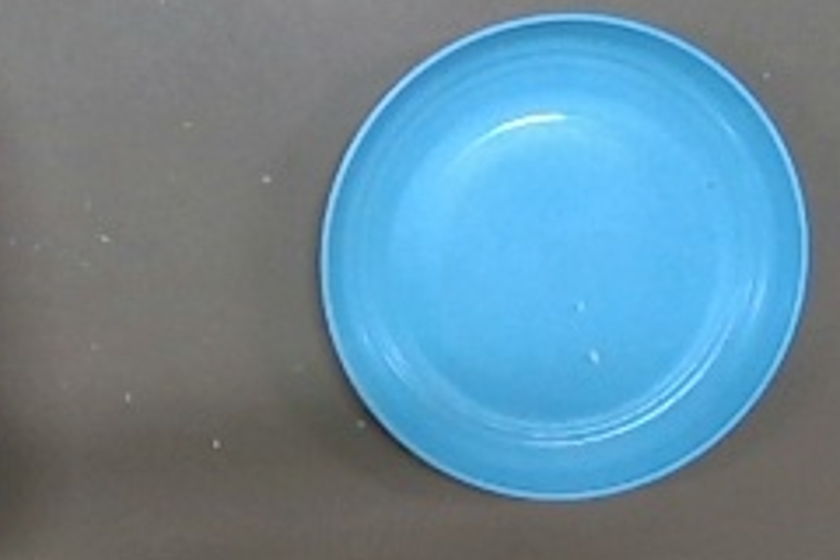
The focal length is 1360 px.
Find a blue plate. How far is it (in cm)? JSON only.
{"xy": [561, 257], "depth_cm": 56.4}
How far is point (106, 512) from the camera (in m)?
0.58
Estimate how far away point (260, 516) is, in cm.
58.6
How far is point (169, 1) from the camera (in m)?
0.55
